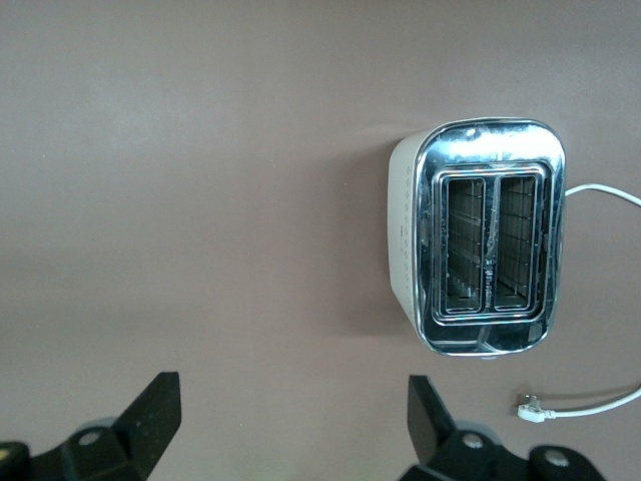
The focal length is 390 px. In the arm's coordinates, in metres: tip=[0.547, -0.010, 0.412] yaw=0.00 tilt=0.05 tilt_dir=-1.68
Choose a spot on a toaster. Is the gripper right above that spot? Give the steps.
Toaster: pixel (477, 185)
Going straight down, the gripper lands at: (314, 235)
Error right in the picture ≈ 0.175 m
Error up in the picture ≈ 0.075 m
Picture right, in the arm's axes = (cos(yaw), sin(yaw)) = (cos(0.00), sin(0.00)) = (1.000, 0.000)
Picture up, in the arm's axes = (-sin(yaw), cos(yaw)) = (0.000, 1.000)
Move = error right × picture right + error up × picture up = 0.175 × (1.000, 0.000) + 0.075 × (0.000, 1.000) = (0.175, 0.075) m
Target = tip + move = (0.547, -0.010) + (0.175, 0.075) = (0.722, 0.065) m
Distance to move = √(0.175² + 0.075²) = 0.190 m
Lined up (within 0.02 m)? 0.190 ≥ 0.02, so no
